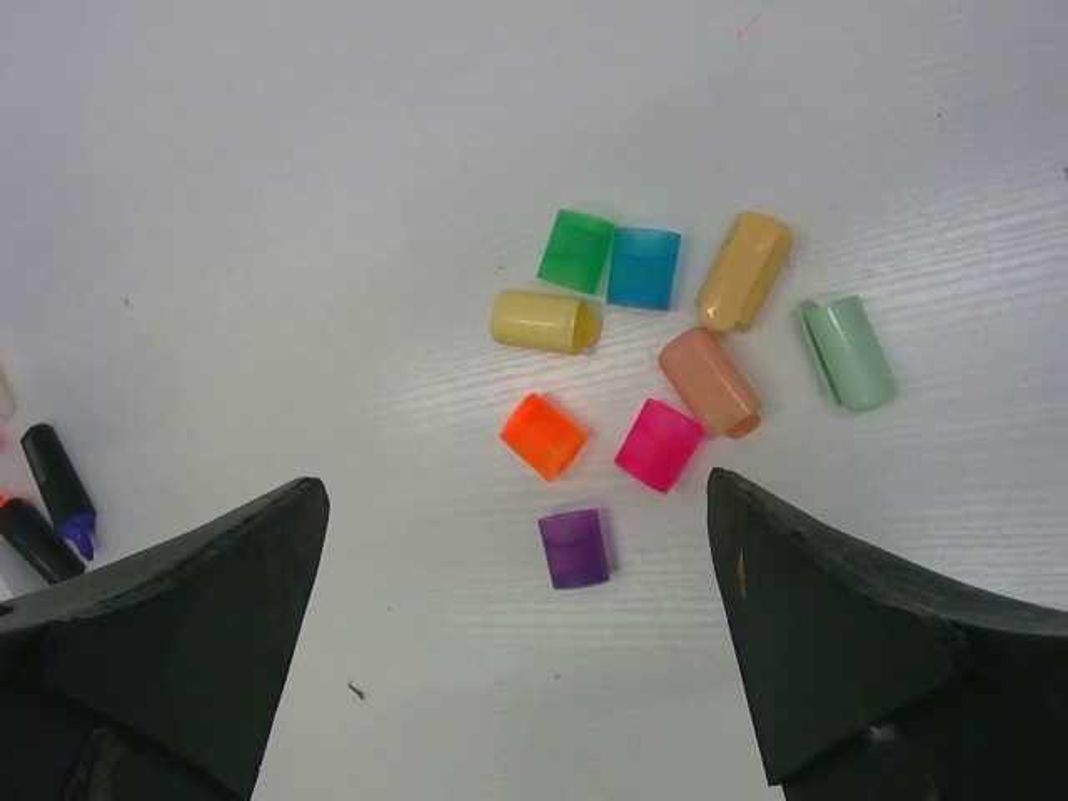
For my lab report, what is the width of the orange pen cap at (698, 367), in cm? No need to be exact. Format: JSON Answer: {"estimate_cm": 2}
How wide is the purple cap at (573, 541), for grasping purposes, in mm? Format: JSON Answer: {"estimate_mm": 24}
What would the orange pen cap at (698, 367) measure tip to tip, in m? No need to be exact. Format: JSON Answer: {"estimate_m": 0.05}
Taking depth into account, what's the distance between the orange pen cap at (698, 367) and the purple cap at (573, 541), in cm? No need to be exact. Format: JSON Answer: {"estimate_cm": 9}
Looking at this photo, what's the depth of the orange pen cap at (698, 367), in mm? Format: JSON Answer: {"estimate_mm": 248}
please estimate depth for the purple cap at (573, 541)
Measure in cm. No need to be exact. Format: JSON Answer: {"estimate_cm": 28}
